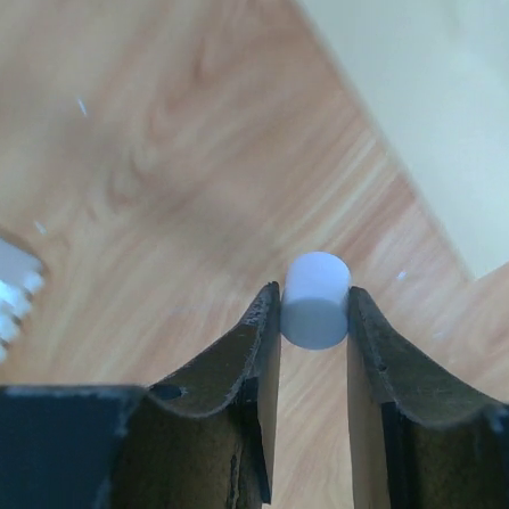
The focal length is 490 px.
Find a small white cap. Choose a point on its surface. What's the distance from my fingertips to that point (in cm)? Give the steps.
Where the fingertips would meet: pixel (316, 298), depth ~ 14.9 cm
Small white cap: pixel (317, 278), depth ~ 13.4 cm
Ahead = object depth - fingertip depth = 13.4 - 14.9 = -1.5 cm
Right of the fingertips ~ 0.0 cm
Down from the fingertips ~ -0.7 cm
Total distance = sqrt(ahead**2 + right**2 + down**2) = sqrt((-1.5)**2 + 0.0**2 + (-0.7)**2) = 1.7 cm
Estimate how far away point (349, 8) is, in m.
0.217
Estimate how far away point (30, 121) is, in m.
0.230
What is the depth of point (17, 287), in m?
0.228
